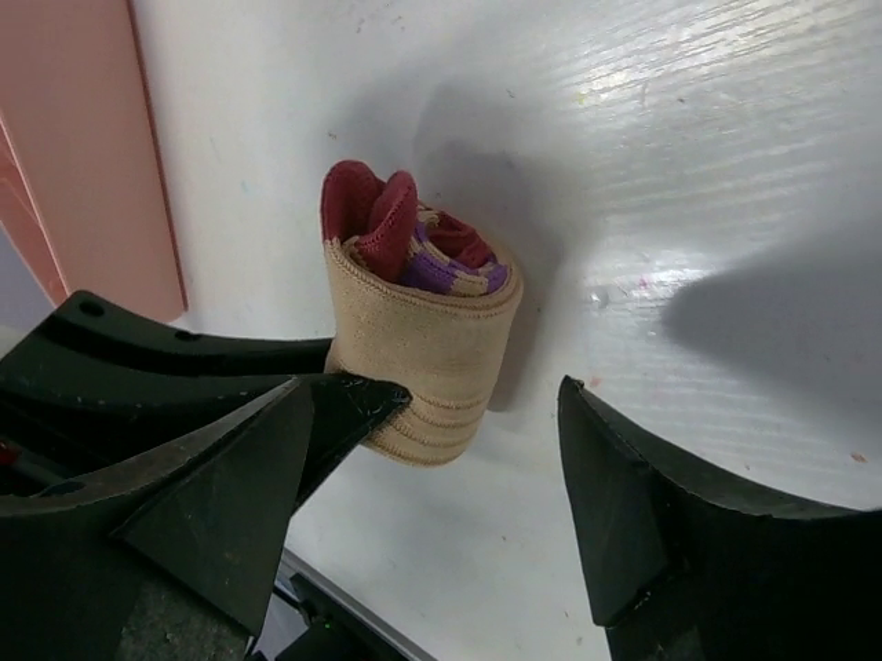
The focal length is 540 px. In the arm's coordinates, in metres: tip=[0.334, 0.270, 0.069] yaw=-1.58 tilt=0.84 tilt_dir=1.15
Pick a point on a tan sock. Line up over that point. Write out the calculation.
Tan sock: at (436, 344)
Spot straight below the gripper: (554, 321)
Gap right in the image ≈ -0.015 m
Gap up in the image ≈ 0.003 m
Image right, in the arm's axes = (cos(yaw), sin(yaw)) = (cos(-1.58), sin(-1.58)) = (-0.009, -1.000)
Image up, in the arm's axes = (-sin(yaw), cos(yaw)) = (1.000, -0.009)
Move = gap right · image right + gap up · image up = -0.015 · (-0.009, -1.000) + 0.003 · (1.000, -0.009) = (0.003, 0.015) m
New position = tip + move = (0.334, 0.270) + (0.003, 0.015) = (0.337, 0.285) m
Distance to move = √(0.003² + 0.015²) = 0.015 m
Lined up to begin with (within 0.02 m)? 0.015 < 0.02, so yes
